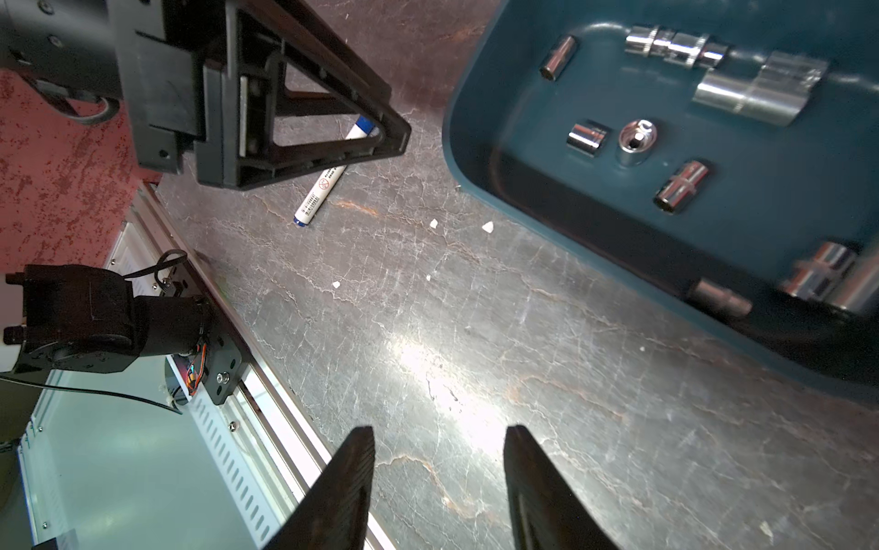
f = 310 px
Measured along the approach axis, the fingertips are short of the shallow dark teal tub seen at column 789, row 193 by 10.9 centimeters.
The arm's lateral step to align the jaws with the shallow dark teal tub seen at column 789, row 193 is 19.5 centimeters to the right.
